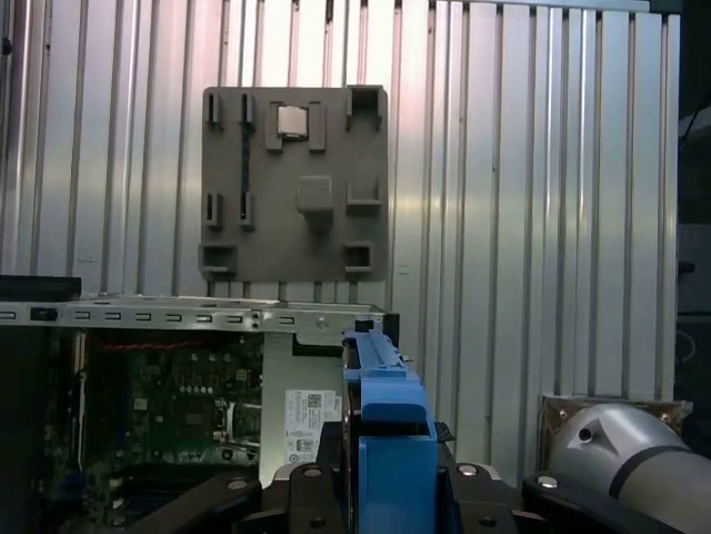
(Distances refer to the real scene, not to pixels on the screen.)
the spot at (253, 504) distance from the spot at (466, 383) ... 0.429 m.
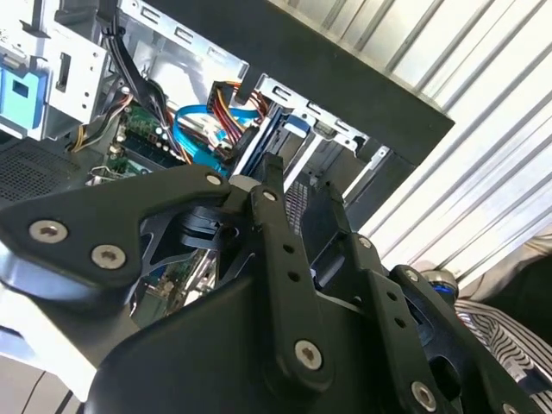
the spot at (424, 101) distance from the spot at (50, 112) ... 0.275 m.
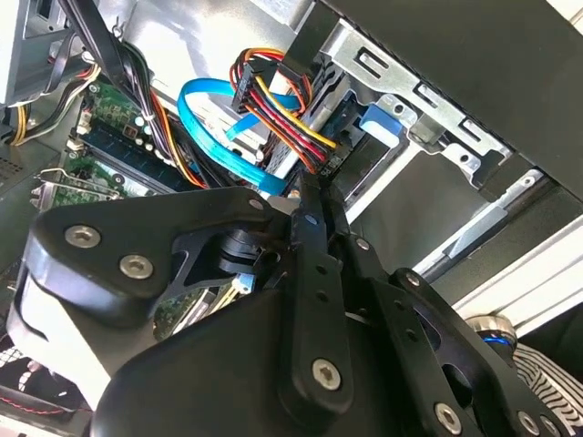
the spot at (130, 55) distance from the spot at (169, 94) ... 0.086 m.
